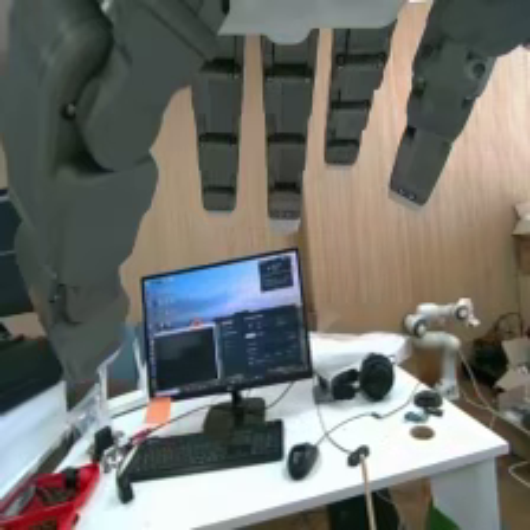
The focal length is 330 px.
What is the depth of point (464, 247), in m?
2.87
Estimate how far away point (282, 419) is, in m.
0.97
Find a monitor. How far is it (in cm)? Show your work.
Pixel: (228, 327)
Edge pixels: (144, 340), (304, 322)
Apparent size = sqrt((304 - 144)^2 + (340 - 322)^2) = 161 px
Real size ≈ 52.7 cm
Depth = focal length * real size / apparent size = 330 * 52.7 / 161 = 108.0 cm
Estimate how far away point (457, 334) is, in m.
2.85
